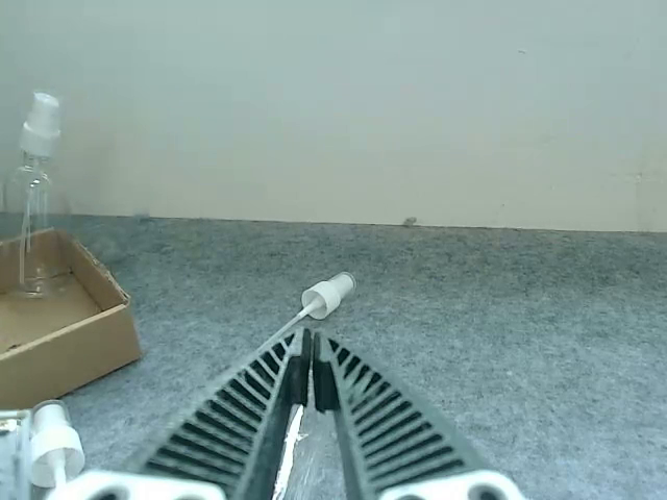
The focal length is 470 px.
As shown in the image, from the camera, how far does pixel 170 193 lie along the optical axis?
46.2 centimetres

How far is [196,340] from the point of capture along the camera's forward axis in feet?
1.016

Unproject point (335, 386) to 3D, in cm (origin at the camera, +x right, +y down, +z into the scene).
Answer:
(-0.2, 3.1, 10.6)

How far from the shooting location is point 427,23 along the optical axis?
0.360 metres

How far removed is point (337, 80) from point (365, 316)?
0.198 meters

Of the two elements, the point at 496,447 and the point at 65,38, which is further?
the point at 65,38

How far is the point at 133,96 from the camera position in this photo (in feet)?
1.371

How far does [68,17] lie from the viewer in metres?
0.389

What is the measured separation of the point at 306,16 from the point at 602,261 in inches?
12.05

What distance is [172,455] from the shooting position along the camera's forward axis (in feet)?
0.263

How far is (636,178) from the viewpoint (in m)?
0.402

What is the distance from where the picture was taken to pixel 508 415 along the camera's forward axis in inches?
9.92

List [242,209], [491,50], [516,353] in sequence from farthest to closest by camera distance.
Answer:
[242,209]
[491,50]
[516,353]

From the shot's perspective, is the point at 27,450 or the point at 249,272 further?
the point at 249,272

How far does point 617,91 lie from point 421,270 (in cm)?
20.8

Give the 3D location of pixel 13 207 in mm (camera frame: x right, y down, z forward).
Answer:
(-218, -28, 308)

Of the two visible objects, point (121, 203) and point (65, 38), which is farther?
point (121, 203)

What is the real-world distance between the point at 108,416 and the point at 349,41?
0.311 metres

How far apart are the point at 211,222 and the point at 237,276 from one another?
0.358 ft

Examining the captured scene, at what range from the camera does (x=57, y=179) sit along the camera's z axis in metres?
0.470

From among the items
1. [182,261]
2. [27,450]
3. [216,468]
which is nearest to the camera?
[216,468]

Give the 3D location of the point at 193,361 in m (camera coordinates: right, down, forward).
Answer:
(-0.094, 0.069, 0.292)

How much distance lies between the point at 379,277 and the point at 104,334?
19.5 cm
